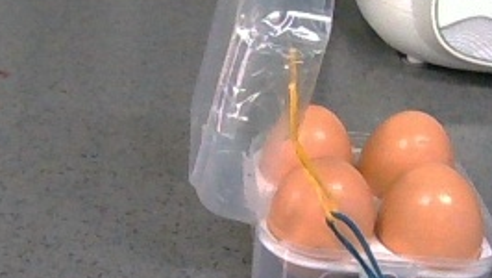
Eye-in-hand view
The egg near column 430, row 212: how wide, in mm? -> Approx. 38 millimeters.
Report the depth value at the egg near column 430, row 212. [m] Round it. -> Approx. 0.29 meters.
